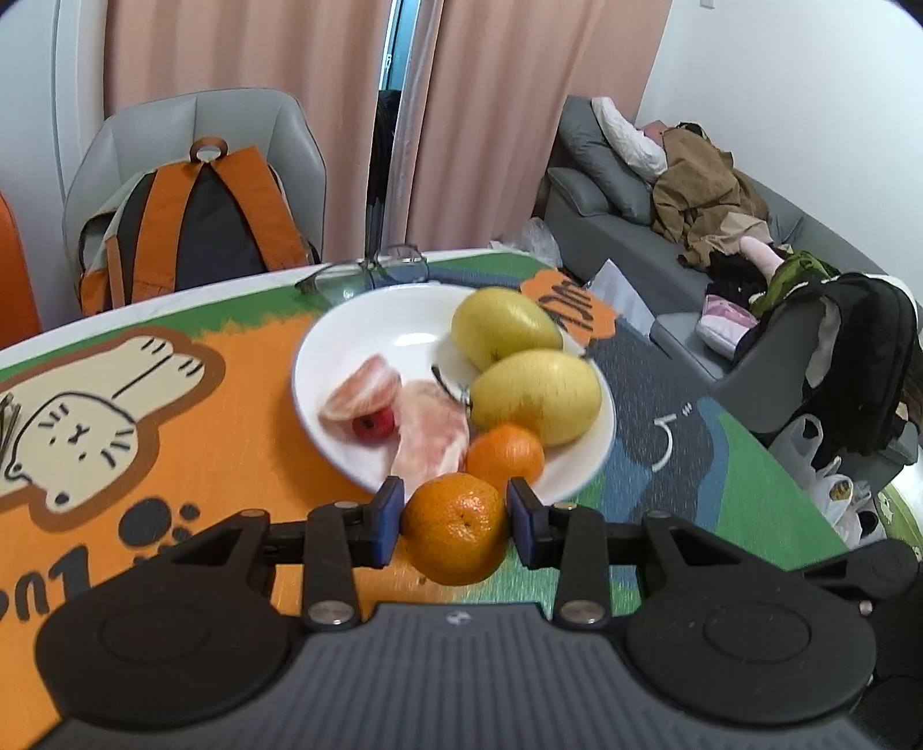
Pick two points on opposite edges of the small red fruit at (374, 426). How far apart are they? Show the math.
Physical span ~ 2.4 cm
Endpoints: (355, 434), (394, 420)
Span in the image = sqrt((394 - 355)**2 + (434 - 420)**2) = 41 px
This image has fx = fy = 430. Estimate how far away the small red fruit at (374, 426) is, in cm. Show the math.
Depth = focal length * physical span / span in the image = 430 * 2.4 / 41 = 25.2 cm
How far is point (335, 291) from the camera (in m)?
0.36
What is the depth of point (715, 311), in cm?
101.4
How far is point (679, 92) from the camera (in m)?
1.78
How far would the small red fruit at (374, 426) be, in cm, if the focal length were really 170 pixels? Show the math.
Depth = focal length * physical span / span in the image = 170 * 2.4 / 41 = 10.0 cm
